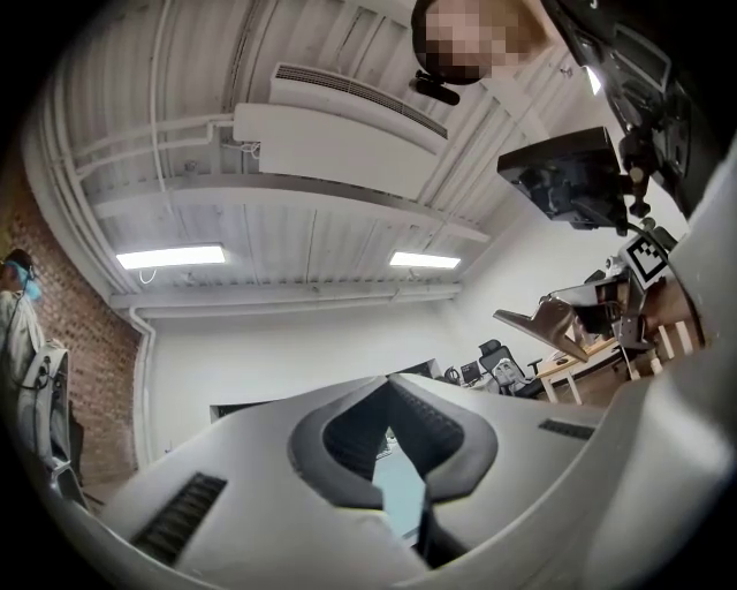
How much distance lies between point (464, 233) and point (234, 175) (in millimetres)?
2658

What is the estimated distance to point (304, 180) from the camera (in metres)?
1.344

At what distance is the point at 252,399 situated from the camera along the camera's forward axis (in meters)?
1.713

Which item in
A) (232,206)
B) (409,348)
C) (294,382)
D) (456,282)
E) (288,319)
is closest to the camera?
(232,206)

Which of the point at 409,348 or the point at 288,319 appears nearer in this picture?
the point at 288,319

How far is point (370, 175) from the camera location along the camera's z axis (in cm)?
123.3

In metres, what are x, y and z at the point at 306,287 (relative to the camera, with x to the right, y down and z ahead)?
(-0.833, -0.070, 2.160)

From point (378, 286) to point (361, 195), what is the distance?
1399 millimetres

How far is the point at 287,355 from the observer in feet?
7.093

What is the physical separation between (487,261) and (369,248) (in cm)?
208.2

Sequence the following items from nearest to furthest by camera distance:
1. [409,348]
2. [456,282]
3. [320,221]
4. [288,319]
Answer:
[320,221] → [288,319] → [409,348] → [456,282]

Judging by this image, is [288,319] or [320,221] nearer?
[320,221]

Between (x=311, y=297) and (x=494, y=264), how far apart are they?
2.901m

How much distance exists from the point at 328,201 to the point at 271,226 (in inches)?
29.23

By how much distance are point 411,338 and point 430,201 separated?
2.165 metres

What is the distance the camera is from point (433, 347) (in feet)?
9.661

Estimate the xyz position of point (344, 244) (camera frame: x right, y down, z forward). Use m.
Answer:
(-0.335, -0.609, 2.135)

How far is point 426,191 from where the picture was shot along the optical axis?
5.814ft

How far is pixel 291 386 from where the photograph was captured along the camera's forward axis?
6.488ft

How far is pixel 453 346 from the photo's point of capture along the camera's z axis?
10.042ft

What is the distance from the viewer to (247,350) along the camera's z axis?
199.1cm

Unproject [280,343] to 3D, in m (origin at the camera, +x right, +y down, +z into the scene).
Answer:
(-1.268, 0.714, 2.205)
